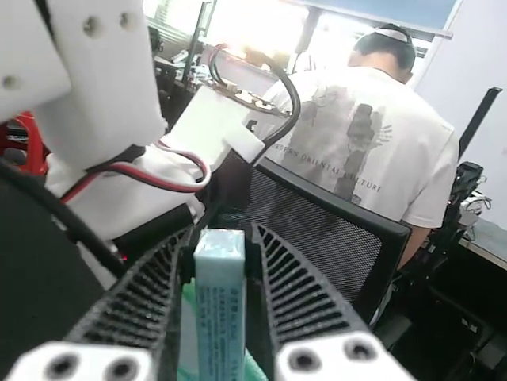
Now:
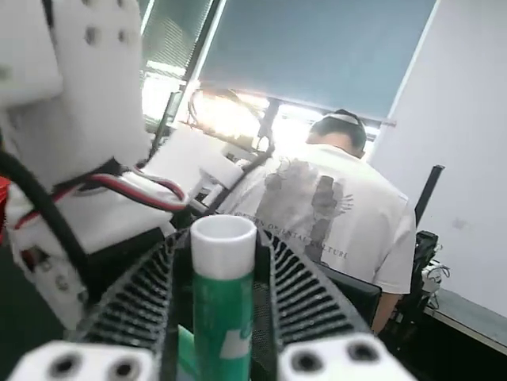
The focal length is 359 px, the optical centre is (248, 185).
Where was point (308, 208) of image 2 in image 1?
[343, 138]
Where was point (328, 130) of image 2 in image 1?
[372, 48]
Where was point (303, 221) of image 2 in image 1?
[338, 153]
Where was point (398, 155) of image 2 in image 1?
[451, 75]
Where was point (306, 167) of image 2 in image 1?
[344, 94]
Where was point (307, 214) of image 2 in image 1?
[342, 145]
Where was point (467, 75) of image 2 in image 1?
out of view
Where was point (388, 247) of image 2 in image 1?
[425, 180]
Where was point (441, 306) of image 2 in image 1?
[478, 238]
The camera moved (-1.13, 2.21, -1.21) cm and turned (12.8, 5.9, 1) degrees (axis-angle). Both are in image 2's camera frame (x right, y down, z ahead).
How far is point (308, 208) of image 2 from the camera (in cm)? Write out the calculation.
Same point in image 1: (343, 138)
Lens distortion: small
Without the rotation = (343, 138) rotated by (-12.8, -5.9, -1) degrees = (304, 217)
Shift in y = 217 − 208 = 9 px, too small to triangulate
Estimated depth ≈ 80.6 cm
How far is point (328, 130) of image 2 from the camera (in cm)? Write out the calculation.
Same point in image 1: (372, 48)
Lens distortion: small
Without the rotation = (372, 48) rotated by (-12.8, -5.9, -1) degrees = (325, 135)
Shift in y = 135 − 130 = 5 px, too small to triangulate
Estimated depth ≈ 96.7 cm
